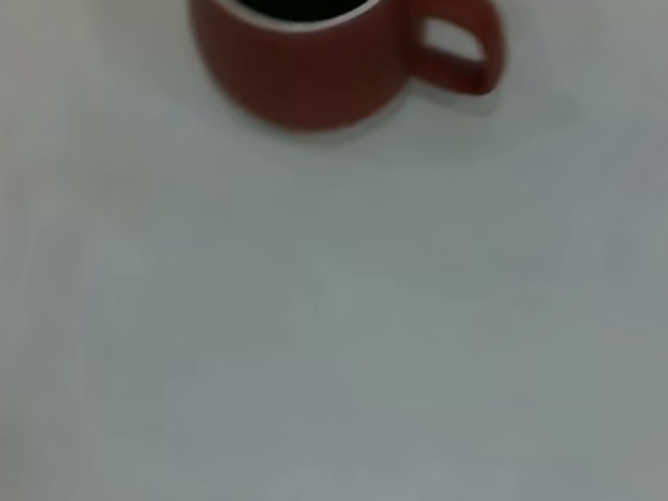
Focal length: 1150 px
Query: Are the camera and point column 124, row 344 separated by more than 100 centimeters? Reply YES or NO.
Result: NO
Query: Quick sanity check: point column 194, row 226 more than 40 centimeters out from the camera? Reply YES or NO.
Result: YES
Query: Camera-to-point column 359, row 486 range? Give it in cm.
Result: I'd estimate 45.3 centimeters.
Query: How far from the camera would you say point column 560, row 152 is? Give it in cm.
Result: That's 49.7 centimeters.
Query: depth of point column 543, row 29
Give it in cm.
Result: Somewhere near 51.4 centimeters.
Query: is point column 490, row 224 closer than 20 centimeters to the camera
Reply YES or NO.
Result: NO
